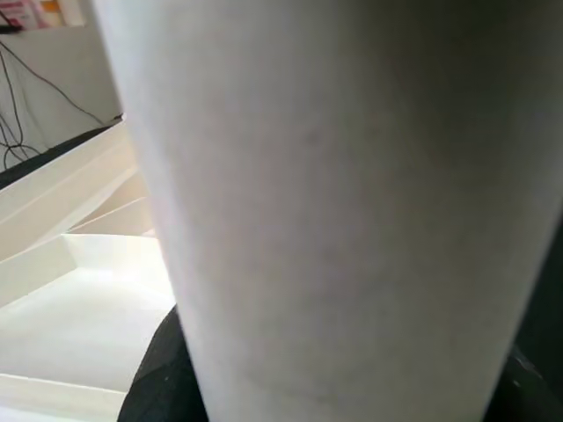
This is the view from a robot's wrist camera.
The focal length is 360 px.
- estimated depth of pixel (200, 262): 5.8 centimetres.
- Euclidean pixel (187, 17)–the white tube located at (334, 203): 2.9 centimetres.
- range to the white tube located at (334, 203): 4.5 centimetres.
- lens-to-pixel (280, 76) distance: 4.2 centimetres.
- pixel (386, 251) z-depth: 4.7 centimetres.
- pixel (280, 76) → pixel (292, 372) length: 4.5 centimetres.
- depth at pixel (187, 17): 4.3 centimetres.
